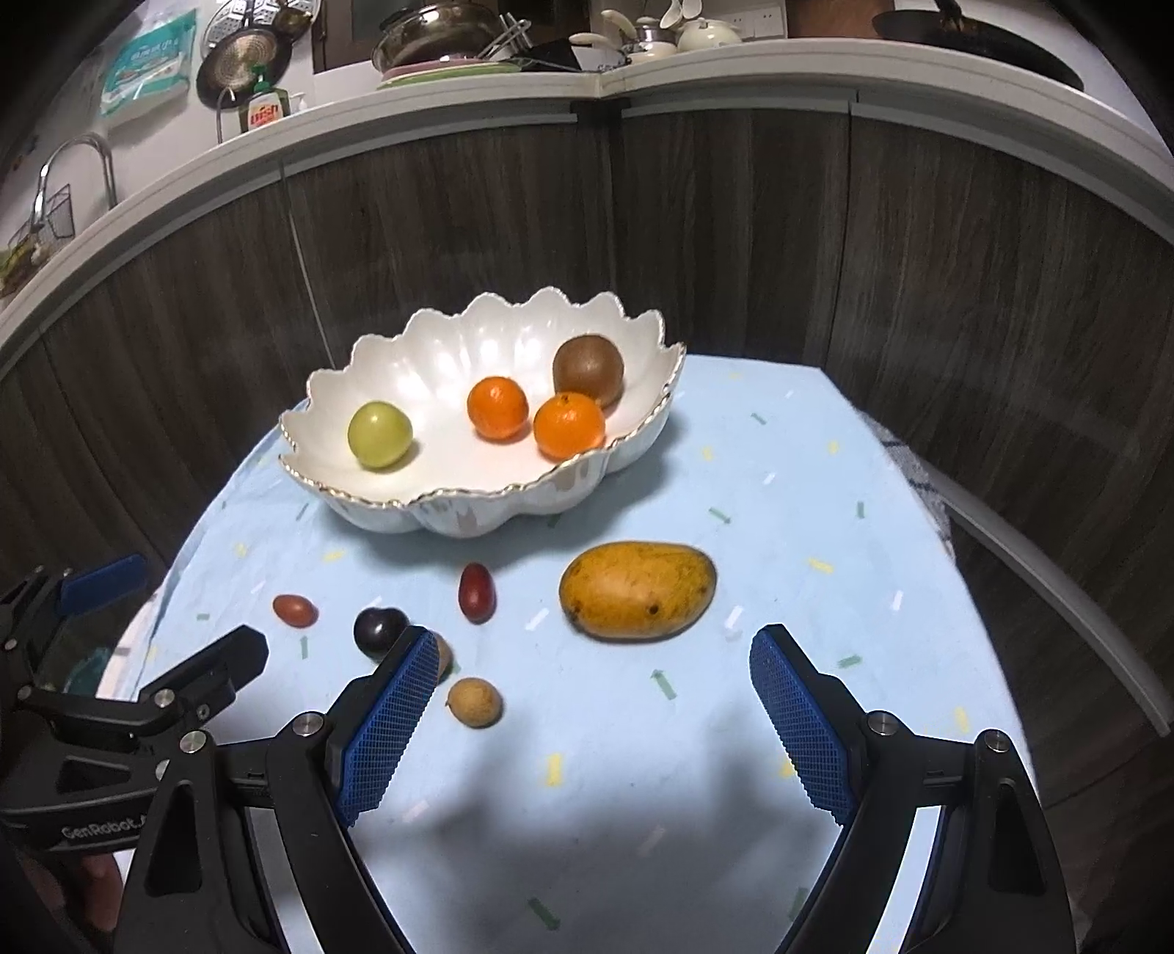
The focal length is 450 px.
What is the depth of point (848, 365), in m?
0.387
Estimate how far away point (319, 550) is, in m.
0.259
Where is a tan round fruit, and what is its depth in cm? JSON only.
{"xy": [475, 700], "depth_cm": 17.0}
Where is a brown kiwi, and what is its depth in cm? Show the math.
Position in the image: (588, 365)
Endpoints: (554, 356), (623, 378)
Apparent span = sqrt((623 - 554)^2 + (378 - 356)^2) = 72 px
Real span: about 5.2 cm
Depth = focal length * real span / apparent span = 450 * 5.2 / 72 = 32.5 cm
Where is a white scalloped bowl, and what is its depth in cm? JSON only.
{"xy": [470, 349], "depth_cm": 39.0}
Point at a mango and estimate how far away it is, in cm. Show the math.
Position in the image: (629, 591)
Endpoints: (559, 591), (714, 591)
Apparent span = 714 - 559 = 155 px
Real span: about 7.1 cm
Depth = focal length * real span / apparent span = 450 * 7.1 / 155 = 20.6 cm
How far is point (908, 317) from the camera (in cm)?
30.4
